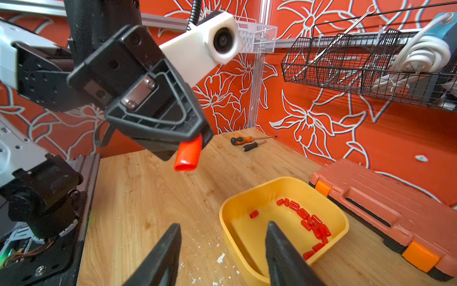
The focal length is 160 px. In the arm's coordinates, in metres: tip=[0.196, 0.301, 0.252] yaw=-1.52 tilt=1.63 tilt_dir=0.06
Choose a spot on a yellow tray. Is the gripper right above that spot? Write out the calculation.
Yellow tray: pixel (245, 230)
Spot straight below the gripper: below the image
Error right in the image ≈ 0.061 m
Error up in the image ≈ 0.186 m
Image right, in the arm's axes = (cos(yaw), sin(yaw)) = (cos(-1.52), sin(-1.52)) = (0.051, -0.999)
Image up, in the arm's axes = (-sin(yaw), cos(yaw)) = (0.999, 0.051)
Move = error right · image right + error up · image up = 0.061 · (0.051, -0.999) + 0.186 · (0.999, 0.051) = (0.189, -0.051) m
New position = tip + move = (0.196, 0.301) + (0.189, -0.051) = (0.385, 0.250) m
Length of the move = √(0.189² + (-0.051)²) = 0.196 m
Lined up (within 0.02 m)? 0.196 ≥ 0.02, so no
